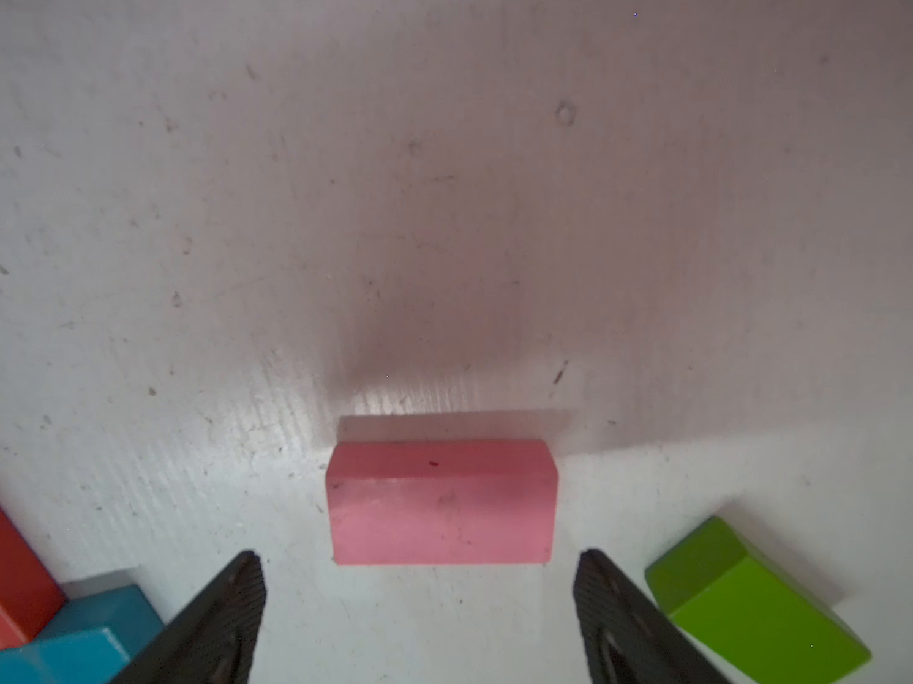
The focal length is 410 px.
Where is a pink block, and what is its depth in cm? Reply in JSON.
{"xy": [443, 506], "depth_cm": 11.0}
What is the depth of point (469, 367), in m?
0.112
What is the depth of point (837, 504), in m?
0.124
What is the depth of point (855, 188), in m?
0.095
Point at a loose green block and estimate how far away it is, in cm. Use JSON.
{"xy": [761, 622], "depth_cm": 12.2}
